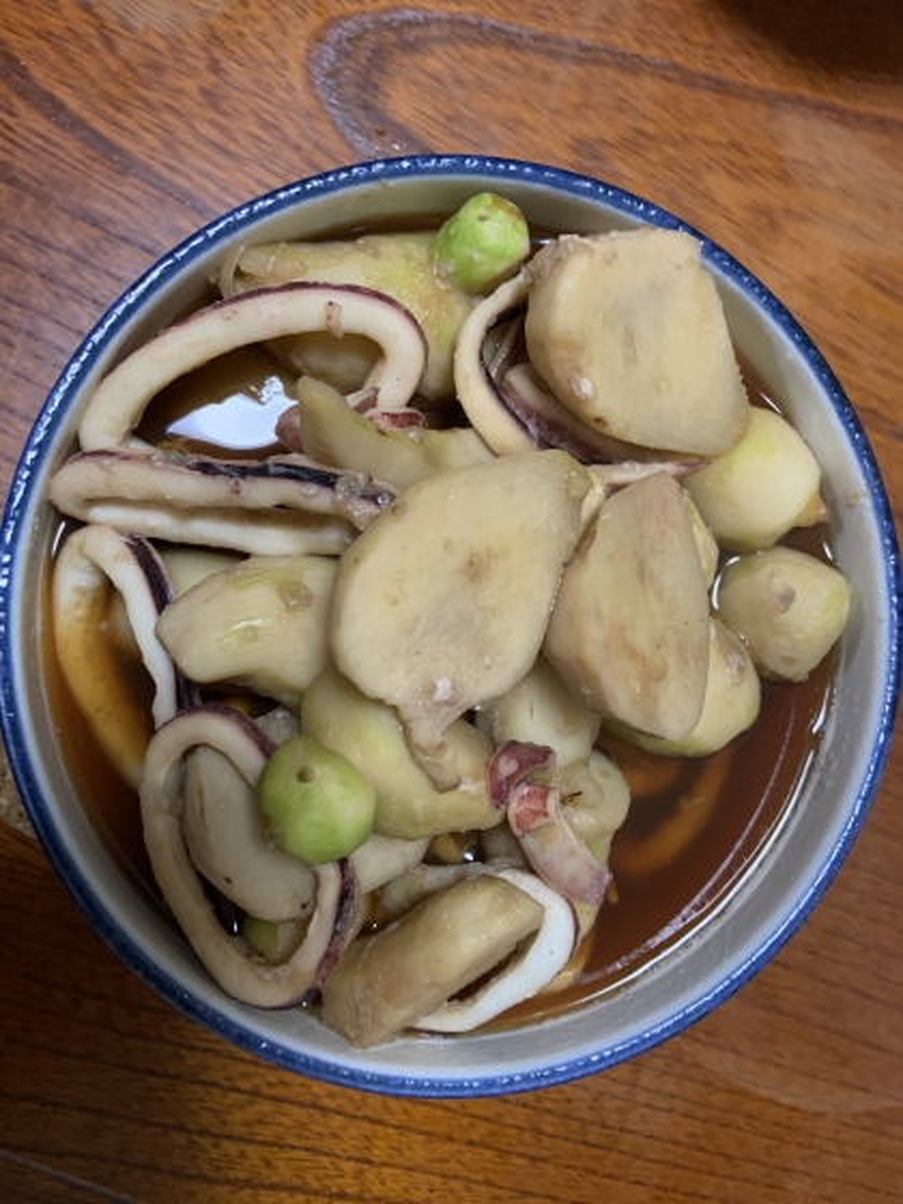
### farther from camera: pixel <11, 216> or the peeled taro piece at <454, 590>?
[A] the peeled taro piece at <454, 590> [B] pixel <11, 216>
[B]

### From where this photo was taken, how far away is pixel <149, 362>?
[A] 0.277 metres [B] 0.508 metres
[A]

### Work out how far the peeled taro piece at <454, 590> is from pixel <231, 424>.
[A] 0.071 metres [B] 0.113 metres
[A]

